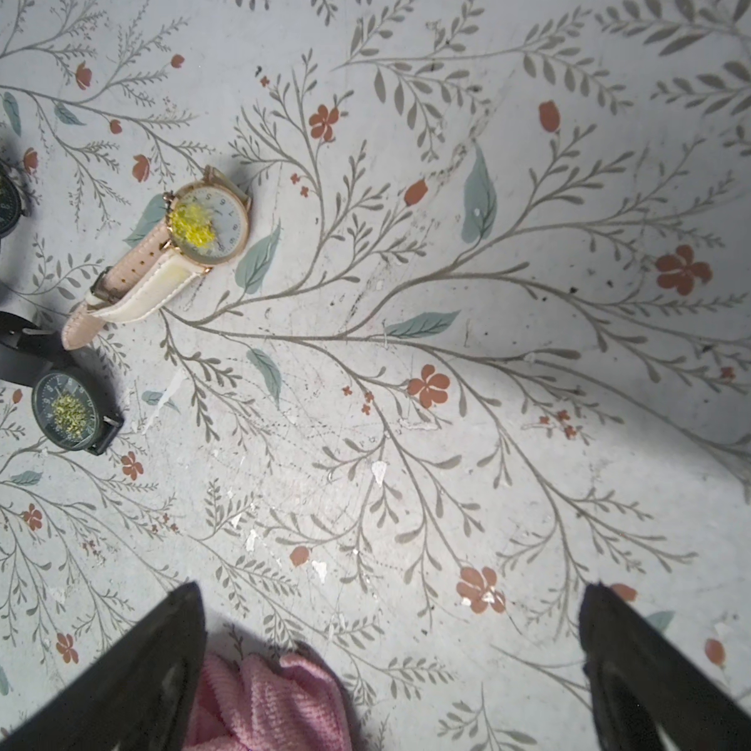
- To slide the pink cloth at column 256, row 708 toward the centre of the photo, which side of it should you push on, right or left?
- left
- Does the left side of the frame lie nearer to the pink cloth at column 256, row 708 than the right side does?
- yes
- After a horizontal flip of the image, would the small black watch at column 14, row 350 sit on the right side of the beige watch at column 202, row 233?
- yes
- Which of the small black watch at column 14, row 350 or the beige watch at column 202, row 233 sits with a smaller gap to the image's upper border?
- the beige watch
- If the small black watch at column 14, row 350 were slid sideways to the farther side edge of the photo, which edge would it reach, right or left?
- right
